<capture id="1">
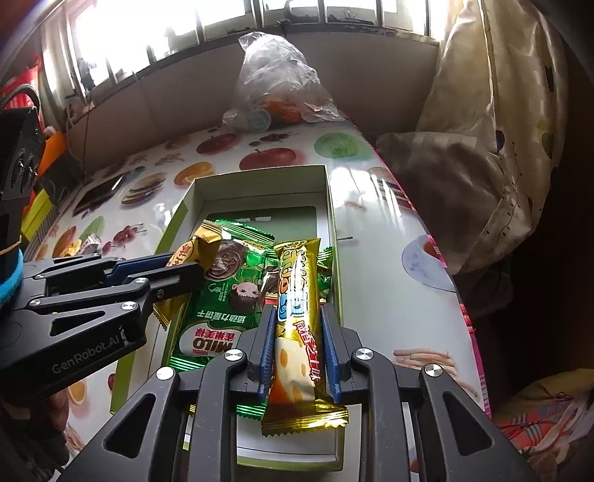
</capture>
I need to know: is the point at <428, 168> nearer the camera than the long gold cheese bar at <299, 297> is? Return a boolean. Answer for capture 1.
false
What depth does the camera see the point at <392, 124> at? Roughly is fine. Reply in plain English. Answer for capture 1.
About 49cm from the camera.
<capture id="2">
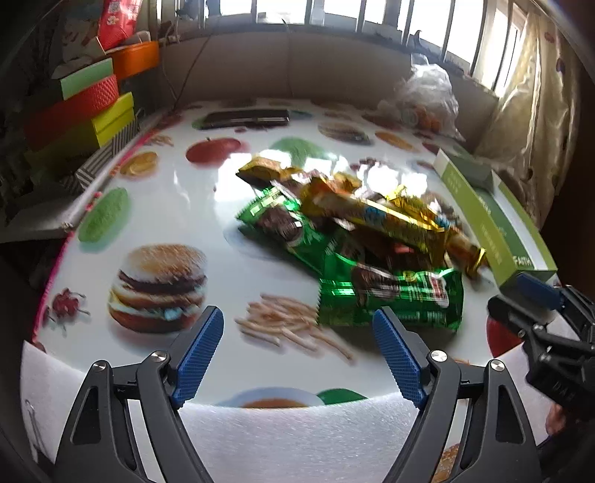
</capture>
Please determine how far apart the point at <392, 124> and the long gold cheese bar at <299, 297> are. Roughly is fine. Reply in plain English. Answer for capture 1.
Somewhere around 58cm.
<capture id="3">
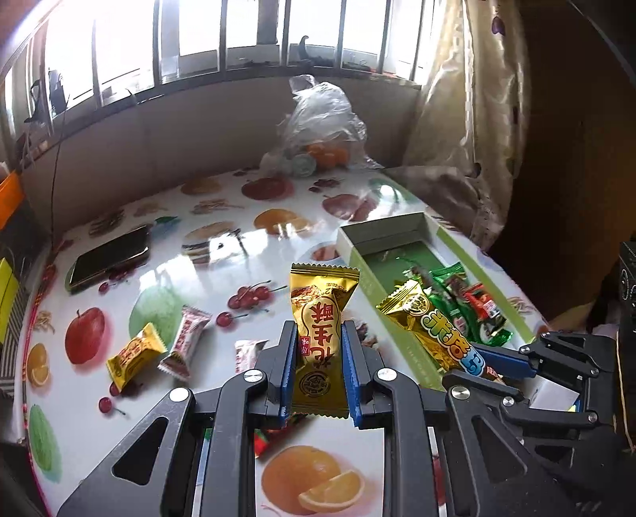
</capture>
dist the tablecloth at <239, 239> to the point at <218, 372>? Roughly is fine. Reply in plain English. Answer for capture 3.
Looks like 19cm.
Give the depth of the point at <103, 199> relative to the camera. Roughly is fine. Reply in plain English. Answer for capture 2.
Close to 22cm.
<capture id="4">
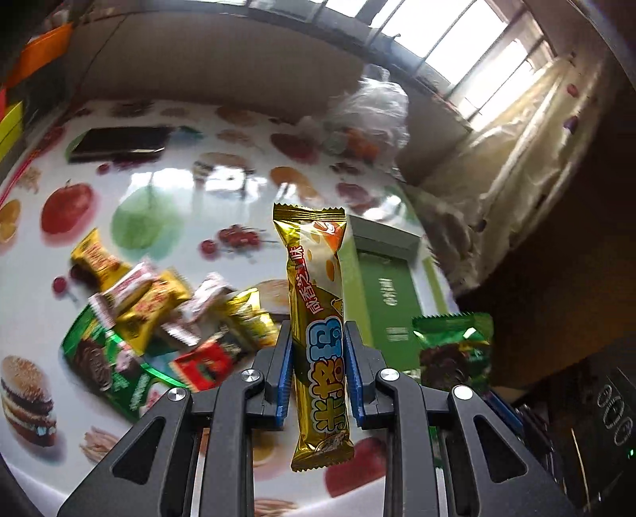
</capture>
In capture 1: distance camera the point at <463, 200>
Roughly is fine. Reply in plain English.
37cm from the camera.
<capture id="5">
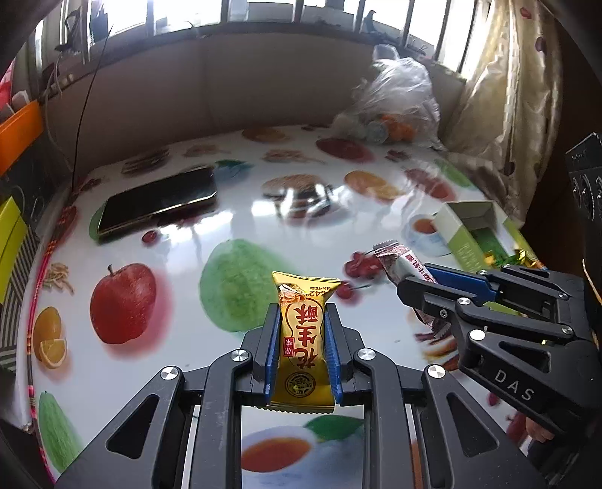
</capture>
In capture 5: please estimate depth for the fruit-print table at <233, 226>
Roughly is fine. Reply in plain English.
That's 23cm.
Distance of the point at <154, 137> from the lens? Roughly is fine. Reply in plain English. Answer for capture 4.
26cm from the camera.
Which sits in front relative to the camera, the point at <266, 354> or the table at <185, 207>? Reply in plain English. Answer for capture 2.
The nearer one is the point at <266, 354>.
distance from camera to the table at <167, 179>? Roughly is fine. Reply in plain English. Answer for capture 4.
25cm from the camera.
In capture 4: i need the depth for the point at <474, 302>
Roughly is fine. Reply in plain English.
I'd say 77cm.
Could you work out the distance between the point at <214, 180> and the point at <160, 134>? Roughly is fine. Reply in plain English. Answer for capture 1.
Looks like 42cm.
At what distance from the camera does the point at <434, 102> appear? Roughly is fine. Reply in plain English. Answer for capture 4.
Around 50cm.
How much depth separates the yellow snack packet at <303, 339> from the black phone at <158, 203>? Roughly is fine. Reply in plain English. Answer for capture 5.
My estimate is 13cm.
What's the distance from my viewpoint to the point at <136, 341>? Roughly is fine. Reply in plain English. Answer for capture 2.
Its depth is about 13cm.
